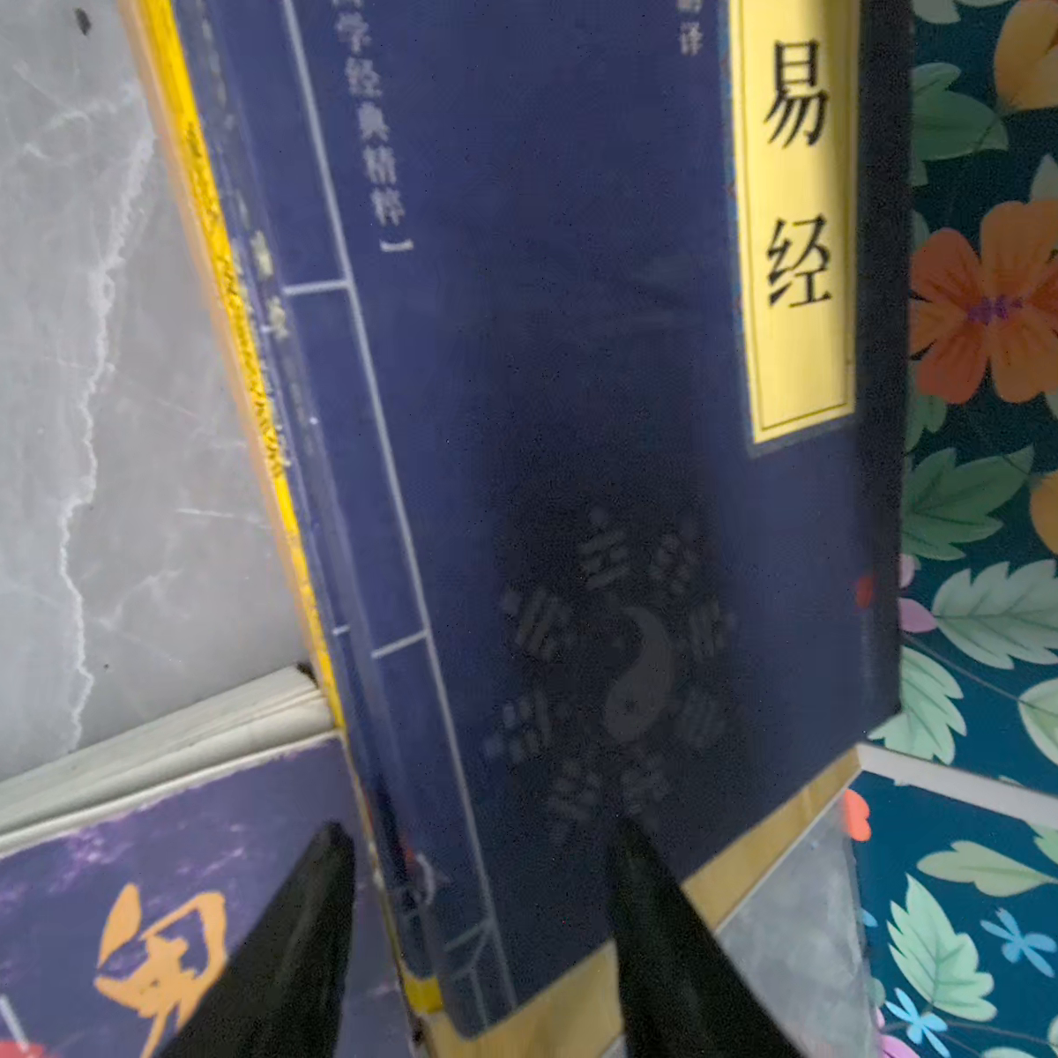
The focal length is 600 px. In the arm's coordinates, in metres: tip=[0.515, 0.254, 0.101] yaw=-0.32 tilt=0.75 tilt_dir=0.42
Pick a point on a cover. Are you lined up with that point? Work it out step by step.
Cover: pixel (50, 953)
Spot straight below the gripper: (466, 850)
Error right in the picture ≈ -0.054 m
Error up in the picture ≈ -0.023 m
Picture right, in the arm's axes = (cos(yaw), sin(yaw)) = (cos(-0.32), sin(-0.32)) = (0.949, -0.315)
Picture up, in the arm's axes = (-sin(yaw), cos(yaw)) = (0.315, 0.949)
Move = error right · picture right + error up · picture up = -0.054 · (0.949, -0.315) + (-0.023) · (0.315, 0.949) = (-0.058, -0.005) m
Target = tip + move = (0.515, 0.254) + (-0.058, -0.005) = (0.457, 0.249) m
Length of the move = √((-0.058)² + (-0.005)²) = 0.058 m
Lined up (within 0.02 m)? 0.058 ≥ 0.02, so no
